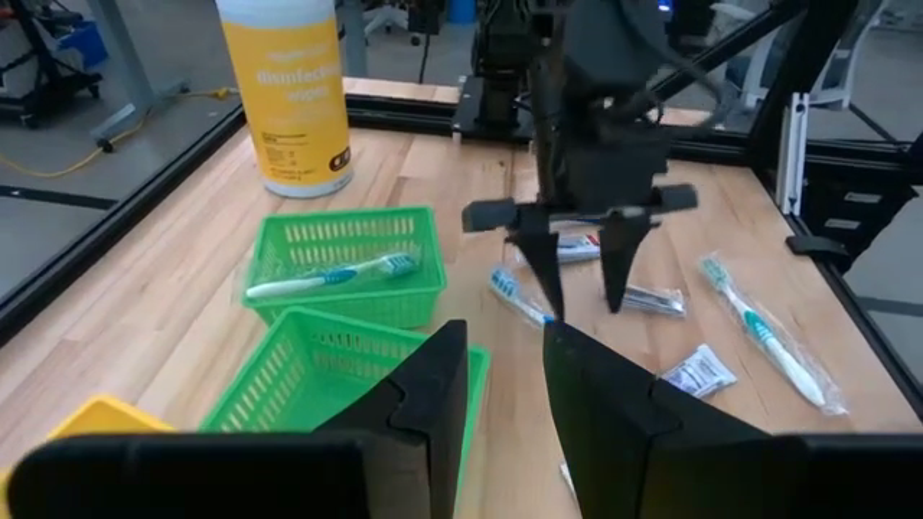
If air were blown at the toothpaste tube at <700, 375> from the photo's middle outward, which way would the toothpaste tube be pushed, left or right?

right

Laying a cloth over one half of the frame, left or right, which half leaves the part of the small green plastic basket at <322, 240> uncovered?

right

